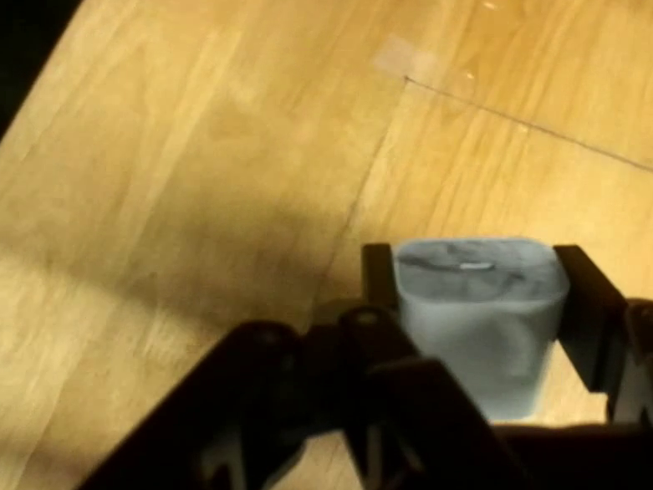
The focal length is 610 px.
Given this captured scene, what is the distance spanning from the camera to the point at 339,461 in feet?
0.793

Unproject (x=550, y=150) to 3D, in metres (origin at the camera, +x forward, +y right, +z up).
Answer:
(0.288, 0.108, 0.045)

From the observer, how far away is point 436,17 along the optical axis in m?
0.314

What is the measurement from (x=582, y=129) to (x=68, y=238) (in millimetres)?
246

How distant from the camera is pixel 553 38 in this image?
31.4 cm

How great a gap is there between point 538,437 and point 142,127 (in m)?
0.243

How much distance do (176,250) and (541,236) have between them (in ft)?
0.531

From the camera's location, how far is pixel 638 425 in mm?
94

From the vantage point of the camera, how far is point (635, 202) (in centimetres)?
27.8

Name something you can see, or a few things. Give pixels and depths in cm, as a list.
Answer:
- charging adapter (482, 337): 14.3 cm

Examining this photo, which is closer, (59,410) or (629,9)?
(59,410)

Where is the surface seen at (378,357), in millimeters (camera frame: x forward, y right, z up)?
(108, 9, -20)

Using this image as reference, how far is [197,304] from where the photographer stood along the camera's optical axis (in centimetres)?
26.7

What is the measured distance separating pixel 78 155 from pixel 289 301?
0.115 metres

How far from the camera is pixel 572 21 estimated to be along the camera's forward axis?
0.317 metres

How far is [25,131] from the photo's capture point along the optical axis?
288 millimetres

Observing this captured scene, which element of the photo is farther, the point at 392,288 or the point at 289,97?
the point at 289,97

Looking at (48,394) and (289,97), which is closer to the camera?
(48,394)
